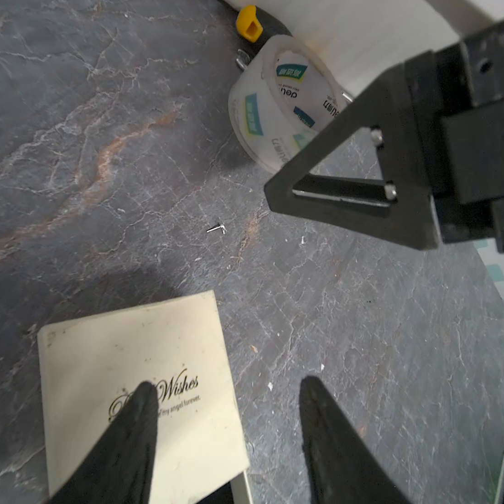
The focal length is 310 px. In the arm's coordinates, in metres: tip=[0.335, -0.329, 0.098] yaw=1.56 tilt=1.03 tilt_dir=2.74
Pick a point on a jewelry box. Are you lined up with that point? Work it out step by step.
Jewelry box: pixel (136, 354)
Going straight down, the gripper lands at: (166, 393)
Error right in the image: about -0.015 m
Error up in the image: about 0.014 m
Image right, in the arm's axes = (cos(yaw), sin(yaw)) = (cos(1.56), sin(1.56)) = (0.011, 1.000)
Image up, in the arm's axes = (-sin(yaw), cos(yaw)) = (-1.000, 0.011)
Move = error right * image right + error up * image up = -0.015 * (0.011, 1.000) + 0.014 * (-1.000, 0.011) = (-0.014, -0.015) m
New position = tip + move = (0.335, -0.329) + (-0.014, -0.015) = (0.321, -0.344) m
Length of the move = sqrt((-0.014)^2 + (-0.015)^2) = 0.021 m
Lined up (within 0.02 m)? 0.021 >= 0.02, so no
